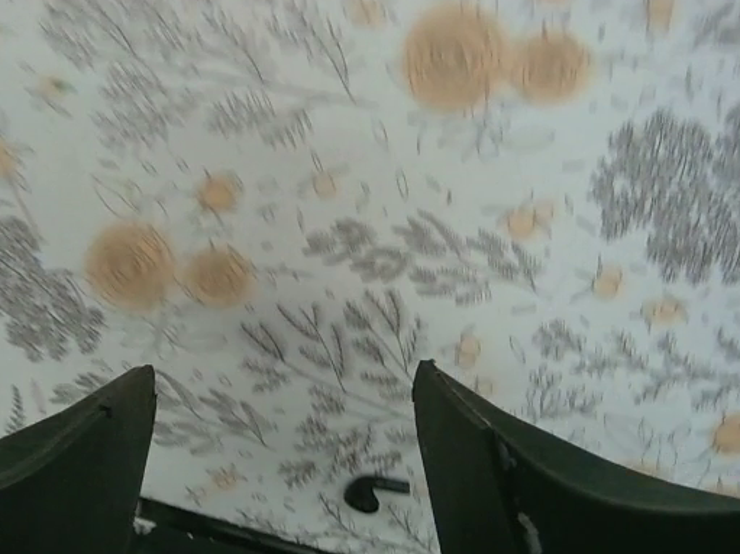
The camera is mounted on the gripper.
does the black earbud fall within 10 centimetres of gripper tips
A) Yes
B) No
B

